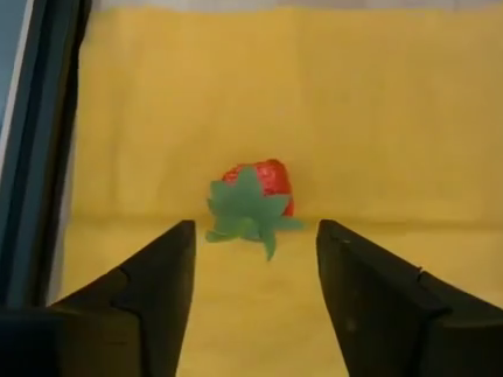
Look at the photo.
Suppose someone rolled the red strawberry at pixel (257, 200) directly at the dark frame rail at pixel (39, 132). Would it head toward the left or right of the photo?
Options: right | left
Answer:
left
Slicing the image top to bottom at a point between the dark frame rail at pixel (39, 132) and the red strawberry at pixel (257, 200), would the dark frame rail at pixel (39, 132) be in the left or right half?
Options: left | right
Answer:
left
